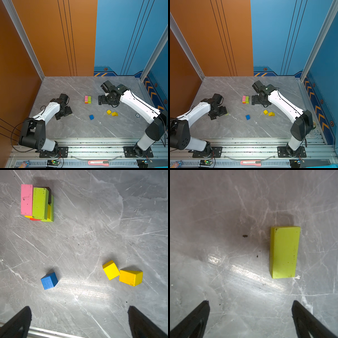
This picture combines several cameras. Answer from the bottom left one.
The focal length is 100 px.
fingertip plane to the yellow cube at [110, 269] (centimeters) ... 12.8
depth at the yellow prism at [130, 277] (centimeters) ... 23.3
the yellow prism at [130, 277] left-right offset (centimeters) ... right by 12.4
tool tip to the blue cube at [49, 280] along axis (centimeters) ... 14.0
side shift to align with the blue cube at [49, 280] (centimeters) ... left by 7.6
